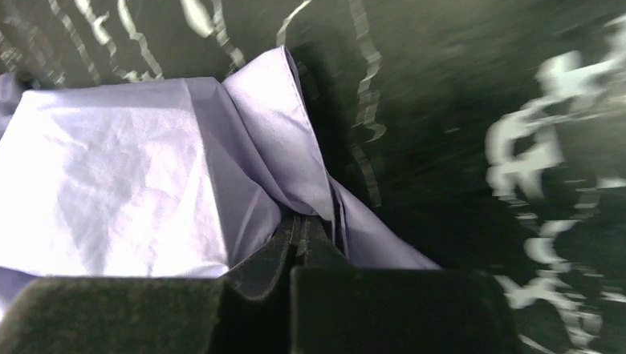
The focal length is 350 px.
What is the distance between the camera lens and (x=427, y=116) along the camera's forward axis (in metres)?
0.10

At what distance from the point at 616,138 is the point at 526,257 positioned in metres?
0.04

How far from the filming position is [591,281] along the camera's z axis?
0.334ft

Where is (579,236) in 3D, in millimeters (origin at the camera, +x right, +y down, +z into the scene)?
(77, 17, 98)

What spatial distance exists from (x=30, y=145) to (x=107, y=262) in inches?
2.48

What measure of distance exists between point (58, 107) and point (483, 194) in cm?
17.1

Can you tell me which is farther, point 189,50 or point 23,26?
point 23,26

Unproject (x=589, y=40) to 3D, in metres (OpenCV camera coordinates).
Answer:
(0.063, -0.031, 0.078)

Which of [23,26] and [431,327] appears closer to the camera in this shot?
[431,327]

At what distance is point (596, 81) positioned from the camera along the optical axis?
8.0cm

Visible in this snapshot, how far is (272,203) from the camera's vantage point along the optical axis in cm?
13.5

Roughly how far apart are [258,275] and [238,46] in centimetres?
8.9

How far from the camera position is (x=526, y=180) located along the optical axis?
9.9 cm

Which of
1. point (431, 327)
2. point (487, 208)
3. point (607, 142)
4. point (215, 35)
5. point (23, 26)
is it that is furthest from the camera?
point (23, 26)

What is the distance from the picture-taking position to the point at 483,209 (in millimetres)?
110

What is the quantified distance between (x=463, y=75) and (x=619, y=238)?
62 millimetres

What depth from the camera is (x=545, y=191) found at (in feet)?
0.32

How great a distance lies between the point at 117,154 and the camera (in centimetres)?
14.0

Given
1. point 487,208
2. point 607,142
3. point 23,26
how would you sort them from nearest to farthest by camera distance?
point 607,142, point 487,208, point 23,26

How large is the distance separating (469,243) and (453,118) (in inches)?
1.75

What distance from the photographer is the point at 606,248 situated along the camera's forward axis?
3.77 inches

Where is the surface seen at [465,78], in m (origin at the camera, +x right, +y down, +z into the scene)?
(0.042, -0.027, 0.095)

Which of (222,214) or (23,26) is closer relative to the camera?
(222,214)
